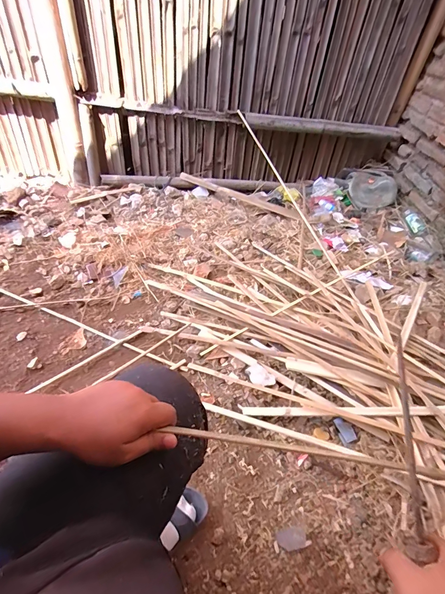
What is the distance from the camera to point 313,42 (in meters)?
1.372

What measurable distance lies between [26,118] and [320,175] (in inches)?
54.03

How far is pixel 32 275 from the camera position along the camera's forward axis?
120.5 cm

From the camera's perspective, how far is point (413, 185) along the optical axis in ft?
5.280

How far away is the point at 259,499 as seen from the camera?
0.760 meters

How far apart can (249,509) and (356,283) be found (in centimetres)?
81.9

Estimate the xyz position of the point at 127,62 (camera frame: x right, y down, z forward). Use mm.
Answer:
(-374, -922, 1341)

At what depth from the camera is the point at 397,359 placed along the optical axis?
903mm

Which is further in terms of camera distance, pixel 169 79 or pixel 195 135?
pixel 195 135

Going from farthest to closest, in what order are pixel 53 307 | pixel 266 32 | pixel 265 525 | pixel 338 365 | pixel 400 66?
pixel 400 66
pixel 266 32
pixel 53 307
pixel 338 365
pixel 265 525

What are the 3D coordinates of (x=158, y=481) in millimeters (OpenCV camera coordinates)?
(-77, 221, 410)

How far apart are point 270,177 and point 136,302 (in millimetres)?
1018

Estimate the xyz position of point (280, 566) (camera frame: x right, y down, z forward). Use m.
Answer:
(0.114, 0.530, 0.671)

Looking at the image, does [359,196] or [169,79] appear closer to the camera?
[169,79]

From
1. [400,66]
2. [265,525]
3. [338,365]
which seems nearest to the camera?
[265,525]

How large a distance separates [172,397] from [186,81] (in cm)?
138.5

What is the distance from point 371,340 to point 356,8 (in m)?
1.292

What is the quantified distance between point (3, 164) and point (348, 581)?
191.2 centimetres

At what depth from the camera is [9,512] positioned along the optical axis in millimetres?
384

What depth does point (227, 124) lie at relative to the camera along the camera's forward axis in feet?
4.935

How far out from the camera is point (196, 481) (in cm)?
77.0

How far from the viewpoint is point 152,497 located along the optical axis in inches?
15.82

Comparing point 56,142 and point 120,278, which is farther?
point 56,142
